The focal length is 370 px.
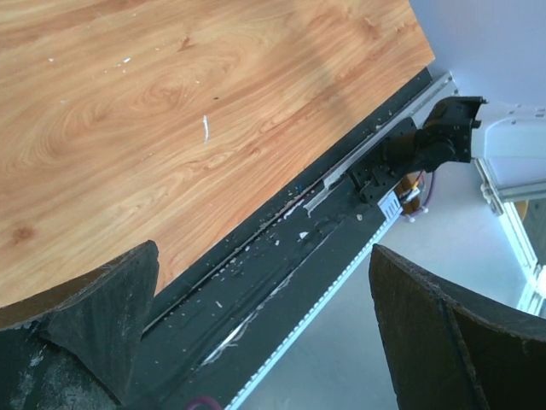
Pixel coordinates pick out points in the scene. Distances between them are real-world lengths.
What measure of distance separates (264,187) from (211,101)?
0.12m

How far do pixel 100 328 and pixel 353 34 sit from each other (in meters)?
0.62

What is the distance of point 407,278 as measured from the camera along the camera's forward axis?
0.362 ft

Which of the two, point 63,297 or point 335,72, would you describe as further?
point 335,72

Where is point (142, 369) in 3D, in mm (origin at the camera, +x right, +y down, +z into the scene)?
(-123, 155, 342)

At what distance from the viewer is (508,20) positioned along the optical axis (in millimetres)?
658

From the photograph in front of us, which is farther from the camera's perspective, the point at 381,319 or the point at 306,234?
the point at 306,234

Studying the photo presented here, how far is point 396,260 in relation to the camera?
0.400 ft

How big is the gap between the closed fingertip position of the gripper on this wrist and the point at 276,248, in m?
0.31

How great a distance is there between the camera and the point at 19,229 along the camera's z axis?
0.30 meters

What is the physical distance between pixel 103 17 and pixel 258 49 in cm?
19.1

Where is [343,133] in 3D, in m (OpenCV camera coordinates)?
(0.105, -0.106, 0.554)

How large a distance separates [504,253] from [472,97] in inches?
18.28

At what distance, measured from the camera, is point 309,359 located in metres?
0.46

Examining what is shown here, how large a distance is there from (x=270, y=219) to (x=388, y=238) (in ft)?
0.73

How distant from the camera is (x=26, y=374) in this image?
6.6 cm

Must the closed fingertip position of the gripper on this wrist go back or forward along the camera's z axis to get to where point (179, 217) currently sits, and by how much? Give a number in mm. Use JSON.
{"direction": "forward", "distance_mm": 237}

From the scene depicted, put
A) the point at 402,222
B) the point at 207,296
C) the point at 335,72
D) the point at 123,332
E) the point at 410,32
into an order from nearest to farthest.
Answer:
the point at 123,332, the point at 207,296, the point at 335,72, the point at 402,222, the point at 410,32

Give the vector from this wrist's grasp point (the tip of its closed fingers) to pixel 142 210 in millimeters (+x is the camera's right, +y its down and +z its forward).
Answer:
(-126, -13, 215)

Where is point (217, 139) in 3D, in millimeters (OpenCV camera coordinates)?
(-65, -75, 426)

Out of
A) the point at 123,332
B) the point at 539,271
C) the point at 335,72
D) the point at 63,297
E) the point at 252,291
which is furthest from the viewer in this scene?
the point at 539,271

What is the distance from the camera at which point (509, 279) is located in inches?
31.59

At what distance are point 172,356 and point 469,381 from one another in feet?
1.10

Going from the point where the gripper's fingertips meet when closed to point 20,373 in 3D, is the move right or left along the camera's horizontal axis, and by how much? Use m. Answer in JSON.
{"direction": "left", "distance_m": 0.041}

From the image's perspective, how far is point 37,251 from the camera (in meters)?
0.31

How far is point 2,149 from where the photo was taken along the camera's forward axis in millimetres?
303
